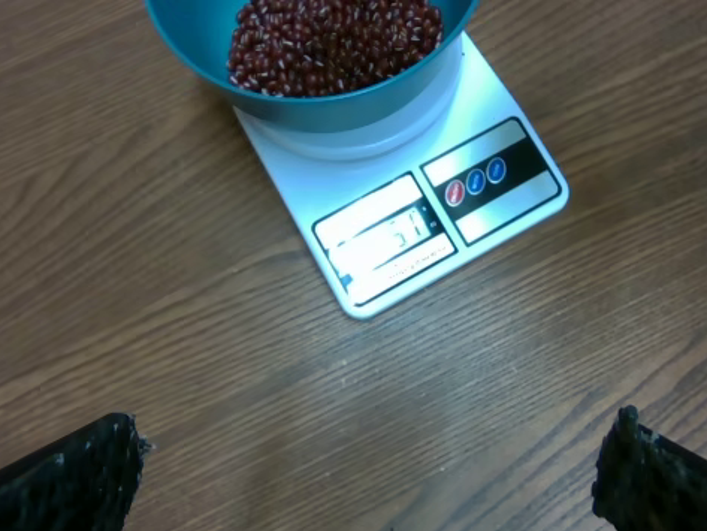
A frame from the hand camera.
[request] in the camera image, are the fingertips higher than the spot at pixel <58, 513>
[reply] Yes.
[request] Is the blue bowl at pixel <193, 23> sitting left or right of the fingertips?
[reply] Relative to the gripper, the blue bowl at pixel <193, 23> is on the left.
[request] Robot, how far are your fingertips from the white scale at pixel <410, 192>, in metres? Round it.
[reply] Right now, the white scale at pixel <410, 192> is 0.21 m from the gripper tips.
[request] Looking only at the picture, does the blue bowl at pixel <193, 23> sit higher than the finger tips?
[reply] Yes.
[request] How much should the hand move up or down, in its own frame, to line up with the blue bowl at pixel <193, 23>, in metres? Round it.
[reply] The TCP, moving up or down in the gripper's own frame to center on the blue bowl at pixel <193, 23>, needs to go 0.08 m up.
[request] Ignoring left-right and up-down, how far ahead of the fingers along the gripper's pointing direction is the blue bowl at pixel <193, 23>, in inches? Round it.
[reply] The along-axis distance from the fingertips to the blue bowl at pixel <193, 23> works out to 9 in.
